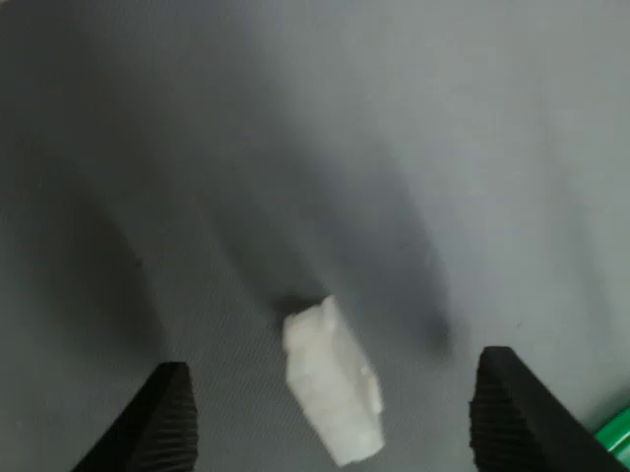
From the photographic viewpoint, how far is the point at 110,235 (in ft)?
0.420

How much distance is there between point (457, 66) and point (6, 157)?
93 millimetres

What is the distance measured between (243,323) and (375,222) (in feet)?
0.122

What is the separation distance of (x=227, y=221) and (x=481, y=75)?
0.059m

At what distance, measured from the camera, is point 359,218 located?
127 mm

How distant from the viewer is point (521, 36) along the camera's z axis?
0.116 metres

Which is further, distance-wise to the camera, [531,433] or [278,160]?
[278,160]

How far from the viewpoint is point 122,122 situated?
0.399 ft

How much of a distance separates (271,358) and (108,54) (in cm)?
7.3

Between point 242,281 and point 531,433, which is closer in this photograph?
point 531,433

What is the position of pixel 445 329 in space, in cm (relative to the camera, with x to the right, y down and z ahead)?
(2.9, 2.1, 13.4)

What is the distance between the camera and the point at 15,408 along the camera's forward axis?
0.459 feet

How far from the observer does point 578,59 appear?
0.117 metres

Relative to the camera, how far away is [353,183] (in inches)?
4.90

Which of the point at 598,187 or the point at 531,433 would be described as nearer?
the point at 531,433

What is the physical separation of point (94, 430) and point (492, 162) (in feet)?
0.356

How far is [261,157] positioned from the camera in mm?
123

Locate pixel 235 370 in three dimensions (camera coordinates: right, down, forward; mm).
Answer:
(-18, 31, 137)

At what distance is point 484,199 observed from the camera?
0.125 metres

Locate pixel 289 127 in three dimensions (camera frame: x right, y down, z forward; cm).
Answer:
(-0.5, -2.2, 12.1)

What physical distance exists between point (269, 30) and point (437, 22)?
0.032 metres
